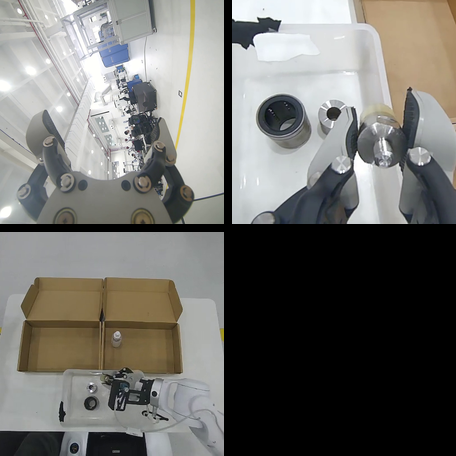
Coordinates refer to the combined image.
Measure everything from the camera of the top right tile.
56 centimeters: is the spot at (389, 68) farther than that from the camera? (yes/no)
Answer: no
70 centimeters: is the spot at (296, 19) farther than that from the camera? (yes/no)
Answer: no
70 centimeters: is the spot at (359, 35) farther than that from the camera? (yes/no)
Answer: no
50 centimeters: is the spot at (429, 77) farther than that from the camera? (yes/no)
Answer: no
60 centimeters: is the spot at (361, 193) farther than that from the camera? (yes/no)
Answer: no
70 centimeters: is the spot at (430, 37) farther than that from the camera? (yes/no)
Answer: no
